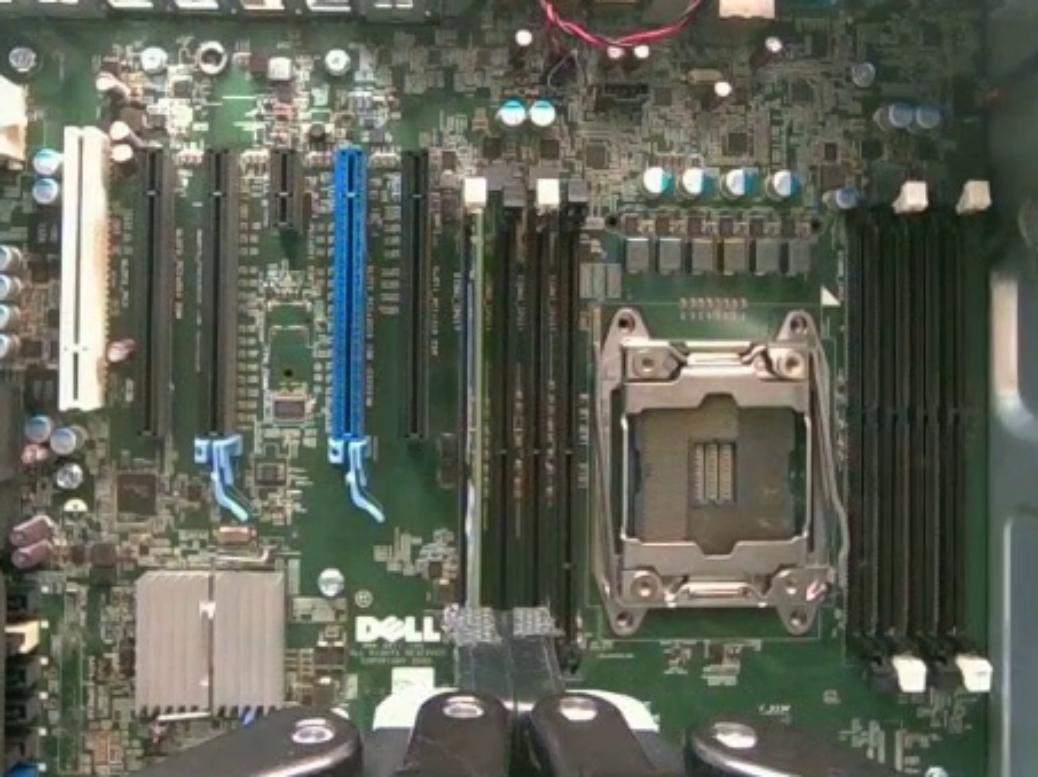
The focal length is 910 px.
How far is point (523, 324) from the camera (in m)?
0.292
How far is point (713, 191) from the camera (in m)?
0.296
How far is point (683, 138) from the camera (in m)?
0.297
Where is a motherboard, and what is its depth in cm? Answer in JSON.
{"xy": [395, 328], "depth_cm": 29.2}
